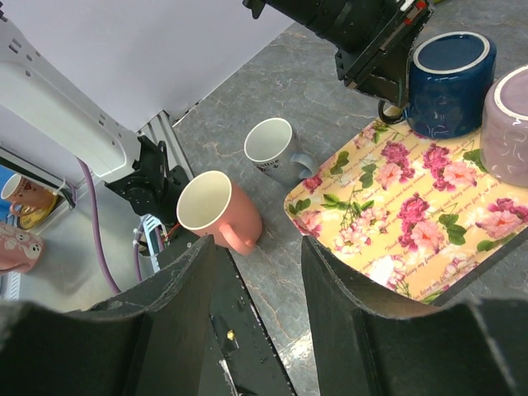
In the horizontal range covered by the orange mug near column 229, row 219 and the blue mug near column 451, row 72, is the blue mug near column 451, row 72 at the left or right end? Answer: Right.
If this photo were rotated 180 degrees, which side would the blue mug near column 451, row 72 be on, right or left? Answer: Left.
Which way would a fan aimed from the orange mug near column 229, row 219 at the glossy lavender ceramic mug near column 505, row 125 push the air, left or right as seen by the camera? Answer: Right.
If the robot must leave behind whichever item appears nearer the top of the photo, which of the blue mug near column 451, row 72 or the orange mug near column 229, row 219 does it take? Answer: The orange mug.
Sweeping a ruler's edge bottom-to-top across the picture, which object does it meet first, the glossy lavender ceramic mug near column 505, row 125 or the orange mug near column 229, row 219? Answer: The orange mug.
